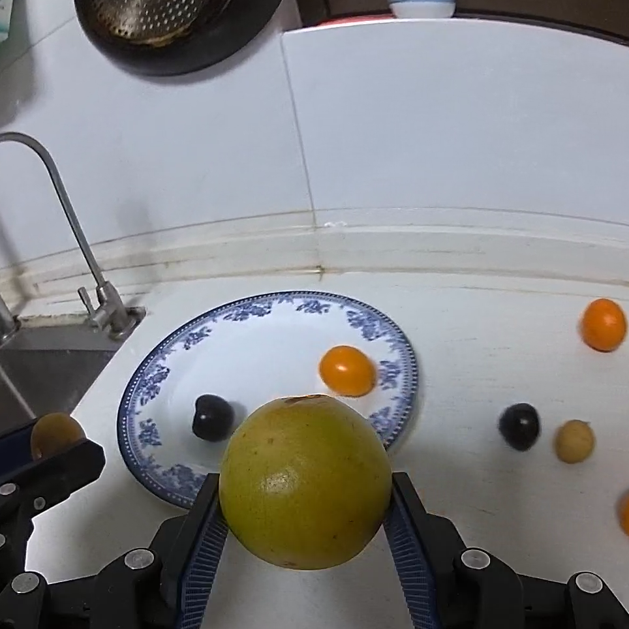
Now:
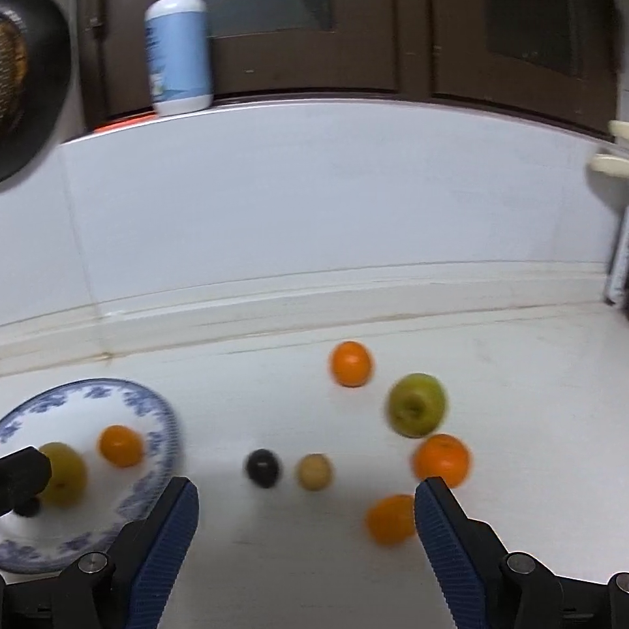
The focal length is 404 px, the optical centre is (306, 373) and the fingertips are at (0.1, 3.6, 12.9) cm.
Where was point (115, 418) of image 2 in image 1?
[340, 338]
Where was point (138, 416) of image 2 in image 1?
[366, 340]
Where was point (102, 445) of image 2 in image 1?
[323, 366]
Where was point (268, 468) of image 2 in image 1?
[528, 428]
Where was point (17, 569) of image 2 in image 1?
[188, 503]
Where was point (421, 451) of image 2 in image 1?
out of view
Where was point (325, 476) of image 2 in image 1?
[588, 448]
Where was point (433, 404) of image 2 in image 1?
out of view
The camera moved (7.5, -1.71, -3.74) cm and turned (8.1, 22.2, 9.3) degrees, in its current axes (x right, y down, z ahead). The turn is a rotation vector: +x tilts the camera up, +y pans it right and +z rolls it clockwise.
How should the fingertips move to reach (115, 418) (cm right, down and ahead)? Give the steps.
Match in image 1: (340, 338)
Lens distortion: too large to triangulate
Depth ≈ 33.4 cm
Right of the camera ≈ -17.2 cm
Down from the camera ≈ 4.0 cm
Offset = (right, down, depth) - fingertips = (-17.2, 4.0, 33.4) - (0.1, 3.6, 12.9) = (-17.3, 0.4, 20.5) cm
Between the fingers? no
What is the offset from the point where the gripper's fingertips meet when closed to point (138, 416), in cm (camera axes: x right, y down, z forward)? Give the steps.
Match in image 1: (366, 340)
Lens distortion: too large to triangulate
Depth ≈ 33.2 cm
Right of the camera ≈ -14.8 cm
Down from the camera ≈ 3.8 cm
Offset = (right, down, depth) - fingertips = (-14.8, 3.8, 33.2) - (0.1, 3.6, 12.9) = (-14.9, 0.2, 20.3) cm
Between the fingers? no
